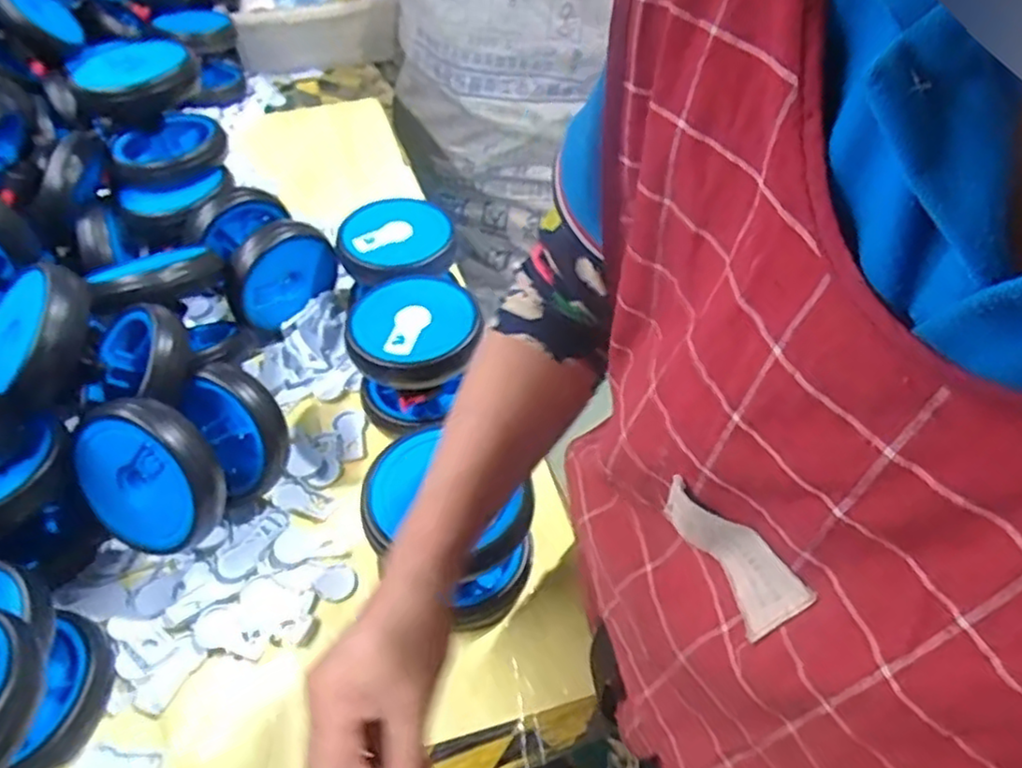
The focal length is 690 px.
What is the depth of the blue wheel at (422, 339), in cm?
67.1
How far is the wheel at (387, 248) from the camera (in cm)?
76.0
